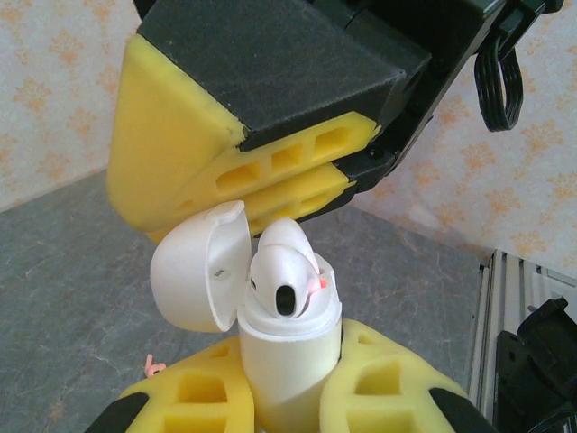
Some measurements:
<question>Can you measure the spot at pixel column 247, row 364 to the spot at pixel column 116, row 62, in cm? A rough figure will do.</question>
<answer>Around 73 cm.</answer>
<question>How far from the spot at pixel column 15, row 365 is the spot at pixel column 261, row 130, in cm? A rough figure will do.</question>
<answer>Around 45 cm.</answer>
<question>Given 5 cm, is the spot at pixel column 261, row 130 nearer the camera than that?</question>
<answer>No.</answer>
<question>Estimate the distance that separates the spot at pixel column 270, row 165 and the spot at pixel column 499, row 390. [cm] A rough figure will do.</question>
<answer>Around 49 cm.</answer>
<question>Tell me the distance from the camera to the spot at pixel column 270, row 165. [cm] A rough figure will do.</question>
<answer>Around 8 cm.</answer>
